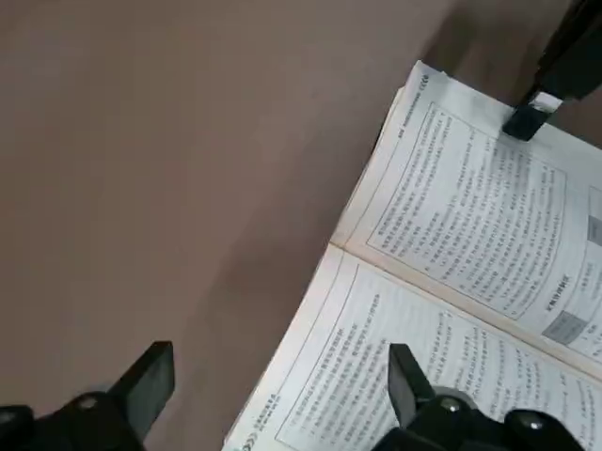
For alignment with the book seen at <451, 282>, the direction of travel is right.
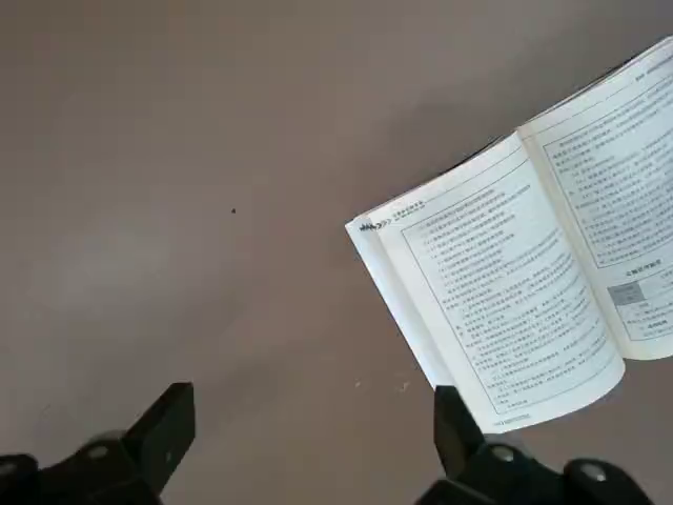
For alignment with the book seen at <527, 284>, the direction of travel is right.
